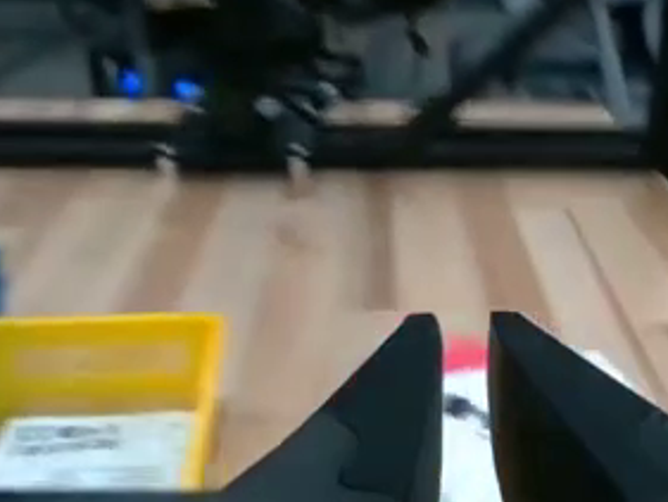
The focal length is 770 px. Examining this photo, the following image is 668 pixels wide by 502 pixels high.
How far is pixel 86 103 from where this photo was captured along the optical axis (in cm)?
77.4

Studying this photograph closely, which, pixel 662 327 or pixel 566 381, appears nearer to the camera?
pixel 566 381

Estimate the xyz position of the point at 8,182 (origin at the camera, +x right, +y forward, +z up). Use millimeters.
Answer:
(-256, 631, 55)

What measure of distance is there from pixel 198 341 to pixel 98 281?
17.4 cm

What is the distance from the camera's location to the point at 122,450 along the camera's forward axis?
0.323 m

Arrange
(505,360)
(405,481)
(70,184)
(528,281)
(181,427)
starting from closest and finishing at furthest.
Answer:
(405,481) < (505,360) < (181,427) < (528,281) < (70,184)

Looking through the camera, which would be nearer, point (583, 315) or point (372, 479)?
point (372, 479)

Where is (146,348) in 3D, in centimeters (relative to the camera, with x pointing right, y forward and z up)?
(-8.0, 34.4, -4.2)

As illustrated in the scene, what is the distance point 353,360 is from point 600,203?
275 mm

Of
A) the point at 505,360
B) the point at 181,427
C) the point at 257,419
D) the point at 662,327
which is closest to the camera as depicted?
the point at 505,360

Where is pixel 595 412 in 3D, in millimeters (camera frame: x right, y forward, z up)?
(25, 72, -15)

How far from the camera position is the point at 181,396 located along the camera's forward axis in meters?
0.349

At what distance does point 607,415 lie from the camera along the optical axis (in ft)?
0.235

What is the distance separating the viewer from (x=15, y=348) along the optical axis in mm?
345

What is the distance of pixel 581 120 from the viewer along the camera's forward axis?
706 millimetres

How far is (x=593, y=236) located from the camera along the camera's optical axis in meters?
0.533

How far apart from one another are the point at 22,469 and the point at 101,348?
2.20 inches

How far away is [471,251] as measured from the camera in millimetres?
519

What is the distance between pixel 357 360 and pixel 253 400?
60 millimetres

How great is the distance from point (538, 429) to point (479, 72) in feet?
1.835

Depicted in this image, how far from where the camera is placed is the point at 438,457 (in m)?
0.076

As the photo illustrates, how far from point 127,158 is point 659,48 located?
17.41 inches

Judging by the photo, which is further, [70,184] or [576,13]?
[70,184]
